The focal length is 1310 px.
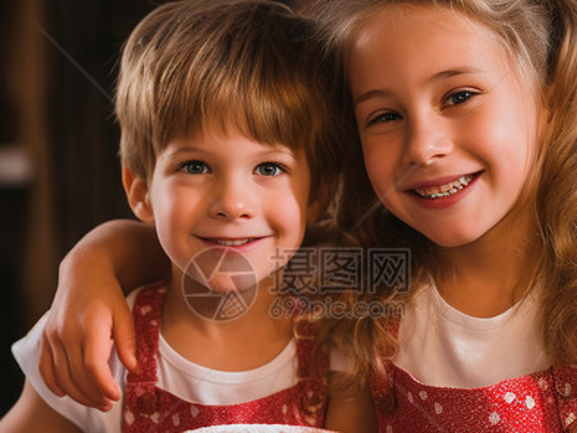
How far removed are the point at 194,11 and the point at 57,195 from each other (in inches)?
75.2

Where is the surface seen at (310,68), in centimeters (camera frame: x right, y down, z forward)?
(2, -16, 143)

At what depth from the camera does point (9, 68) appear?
3408 mm

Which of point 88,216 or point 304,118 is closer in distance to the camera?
point 304,118

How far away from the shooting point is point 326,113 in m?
1.43

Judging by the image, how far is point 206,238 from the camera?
1366mm

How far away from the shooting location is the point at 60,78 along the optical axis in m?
3.29

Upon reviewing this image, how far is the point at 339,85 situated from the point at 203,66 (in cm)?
16

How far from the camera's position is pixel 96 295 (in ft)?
4.27

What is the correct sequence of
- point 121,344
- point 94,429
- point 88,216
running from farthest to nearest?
1. point 88,216
2. point 94,429
3. point 121,344

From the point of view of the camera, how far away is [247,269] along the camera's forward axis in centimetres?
139

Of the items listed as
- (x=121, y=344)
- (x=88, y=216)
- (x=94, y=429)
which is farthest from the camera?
(x=88, y=216)

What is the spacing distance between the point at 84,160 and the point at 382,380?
2.03m

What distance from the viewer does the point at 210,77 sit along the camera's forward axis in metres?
1.36

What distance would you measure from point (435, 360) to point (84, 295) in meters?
0.38

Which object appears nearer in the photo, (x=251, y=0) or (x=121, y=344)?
(x=121, y=344)

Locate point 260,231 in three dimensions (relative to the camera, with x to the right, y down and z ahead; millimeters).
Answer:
(-29, 15, 1366)

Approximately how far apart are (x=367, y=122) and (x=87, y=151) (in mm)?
2045

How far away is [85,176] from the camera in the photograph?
331 centimetres

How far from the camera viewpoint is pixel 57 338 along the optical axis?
50.2 inches

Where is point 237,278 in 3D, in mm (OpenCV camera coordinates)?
(-55, 66, 1399)

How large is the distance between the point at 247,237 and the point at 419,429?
271mm
